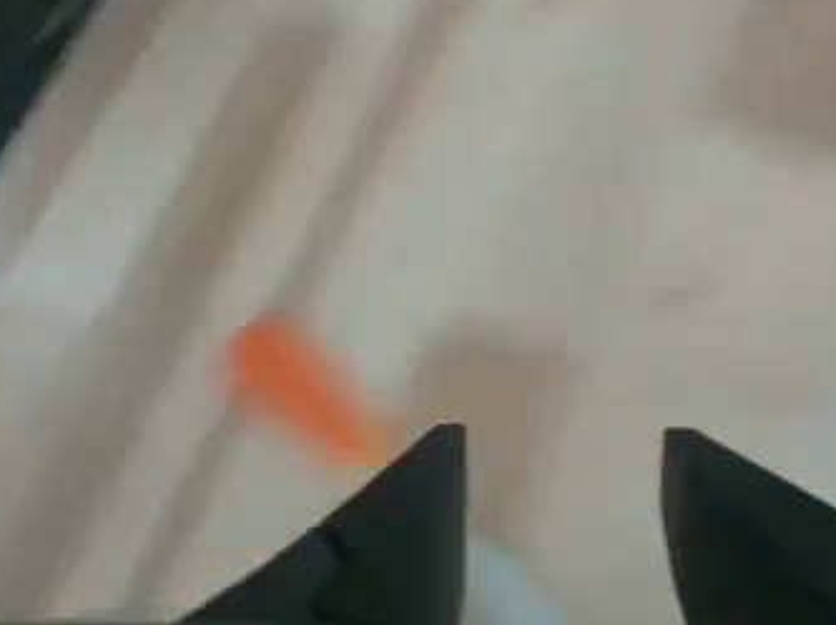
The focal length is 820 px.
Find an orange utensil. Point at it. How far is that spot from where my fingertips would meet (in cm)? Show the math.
Where the fingertips would meet: pixel (566, 458), depth ≈ 10.9 cm
Orange utensil: pixel (282, 380), depth ≈ 21.1 cm
Forward = object depth - fingertip depth = 21.1 - 10.9 = 10.2 cm
Right of the fingertips ≈ -6.4 cm
Down from the fingertips ≈ -0.3 cm
Total distance = √(forward² + right² + down²) = √(10.2² + (-6.4)² + (-0.3)²) = 12.0 cm
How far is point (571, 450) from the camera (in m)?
0.199
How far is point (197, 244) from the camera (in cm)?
22.6
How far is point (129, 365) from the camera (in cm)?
21.7
